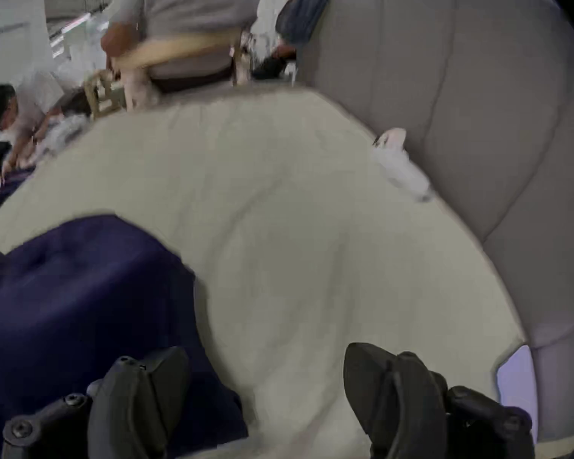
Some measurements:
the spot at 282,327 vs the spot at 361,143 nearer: spot at 282,327
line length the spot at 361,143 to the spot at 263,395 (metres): 0.350
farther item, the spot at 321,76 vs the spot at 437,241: spot at 321,76
